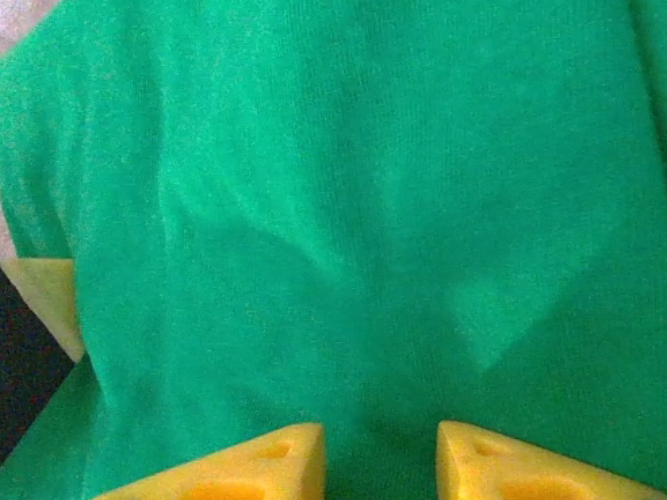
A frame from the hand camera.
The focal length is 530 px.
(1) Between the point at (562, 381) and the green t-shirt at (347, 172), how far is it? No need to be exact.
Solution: about 5 cm
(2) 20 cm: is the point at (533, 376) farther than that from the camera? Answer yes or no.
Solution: no
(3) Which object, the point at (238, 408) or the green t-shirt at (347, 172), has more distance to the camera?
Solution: the point at (238, 408)
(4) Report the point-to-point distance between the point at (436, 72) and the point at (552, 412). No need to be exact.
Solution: about 6 cm
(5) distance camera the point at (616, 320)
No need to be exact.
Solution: about 7 cm
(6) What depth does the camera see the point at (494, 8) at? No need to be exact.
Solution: about 9 cm
